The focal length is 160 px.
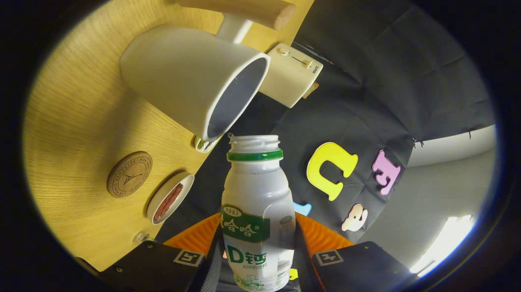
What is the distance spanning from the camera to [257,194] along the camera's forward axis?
0.094 m

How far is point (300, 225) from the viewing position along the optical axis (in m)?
0.108

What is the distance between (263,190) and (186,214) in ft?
2.669

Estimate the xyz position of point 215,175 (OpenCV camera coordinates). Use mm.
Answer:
(-203, 154, 718)

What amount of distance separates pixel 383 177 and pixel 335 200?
40.0cm

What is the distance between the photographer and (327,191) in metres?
0.769

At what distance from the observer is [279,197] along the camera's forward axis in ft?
0.319

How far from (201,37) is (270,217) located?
0.444 feet

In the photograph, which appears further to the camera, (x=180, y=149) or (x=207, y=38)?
(x=180, y=149)

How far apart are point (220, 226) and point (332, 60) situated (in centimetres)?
98.9

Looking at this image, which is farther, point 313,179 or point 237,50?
point 313,179

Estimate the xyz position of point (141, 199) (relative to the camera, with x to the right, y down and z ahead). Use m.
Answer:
(-0.249, 0.126, 0.255)

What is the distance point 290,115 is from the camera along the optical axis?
75.1 cm

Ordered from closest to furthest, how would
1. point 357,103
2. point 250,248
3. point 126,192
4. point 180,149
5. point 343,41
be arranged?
point 250,248 → point 126,192 → point 180,149 → point 343,41 → point 357,103

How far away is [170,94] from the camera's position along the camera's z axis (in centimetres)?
7.9

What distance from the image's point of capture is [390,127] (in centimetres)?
81.1

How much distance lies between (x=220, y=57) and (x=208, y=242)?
5.05 inches

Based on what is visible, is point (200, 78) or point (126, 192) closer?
point (200, 78)

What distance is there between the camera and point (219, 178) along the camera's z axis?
0.720 meters

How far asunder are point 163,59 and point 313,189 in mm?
825

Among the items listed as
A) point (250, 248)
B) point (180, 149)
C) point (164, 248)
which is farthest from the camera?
point (180, 149)

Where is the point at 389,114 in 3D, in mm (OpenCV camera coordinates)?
(854, -249, 810)

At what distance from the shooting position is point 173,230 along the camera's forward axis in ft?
2.281
